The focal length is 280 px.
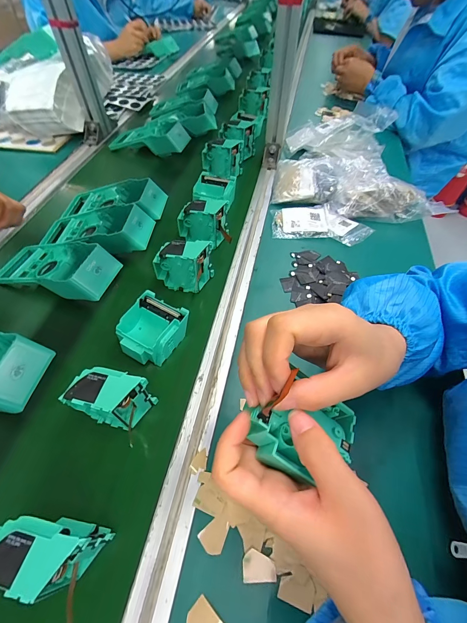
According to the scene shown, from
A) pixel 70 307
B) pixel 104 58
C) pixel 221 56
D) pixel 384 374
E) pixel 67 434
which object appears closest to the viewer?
pixel 384 374

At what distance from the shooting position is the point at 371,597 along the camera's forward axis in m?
0.140

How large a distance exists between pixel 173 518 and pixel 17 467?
17.5 centimetres

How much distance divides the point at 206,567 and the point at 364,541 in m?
0.182

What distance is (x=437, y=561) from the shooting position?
24.7cm

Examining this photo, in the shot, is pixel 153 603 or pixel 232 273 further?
pixel 232 273

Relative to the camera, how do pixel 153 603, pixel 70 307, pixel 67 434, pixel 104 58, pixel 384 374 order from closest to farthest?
pixel 384 374
pixel 153 603
pixel 67 434
pixel 70 307
pixel 104 58

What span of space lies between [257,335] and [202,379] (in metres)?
0.201

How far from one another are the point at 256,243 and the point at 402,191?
0.302 metres

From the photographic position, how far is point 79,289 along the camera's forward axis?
1.286 ft

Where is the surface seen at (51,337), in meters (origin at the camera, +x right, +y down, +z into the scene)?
(-0.262, 0.038, 0.409)

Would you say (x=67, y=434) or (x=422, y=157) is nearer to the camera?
(x=67, y=434)

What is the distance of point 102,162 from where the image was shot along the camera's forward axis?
733 millimetres

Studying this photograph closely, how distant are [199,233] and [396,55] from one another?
85.7 cm

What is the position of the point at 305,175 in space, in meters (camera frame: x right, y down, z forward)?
(0.143, -0.270, 0.564)

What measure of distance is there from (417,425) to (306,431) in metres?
0.248

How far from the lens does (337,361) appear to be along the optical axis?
18.1 cm

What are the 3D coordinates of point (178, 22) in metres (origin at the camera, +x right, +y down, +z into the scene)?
(-0.270, -1.425, 1.399)

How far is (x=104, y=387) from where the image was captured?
27.8 cm

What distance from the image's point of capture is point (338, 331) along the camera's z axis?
0.168 meters

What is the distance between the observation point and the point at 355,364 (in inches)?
6.96

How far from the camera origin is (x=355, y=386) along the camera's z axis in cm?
17.6

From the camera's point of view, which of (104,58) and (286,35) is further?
(104,58)
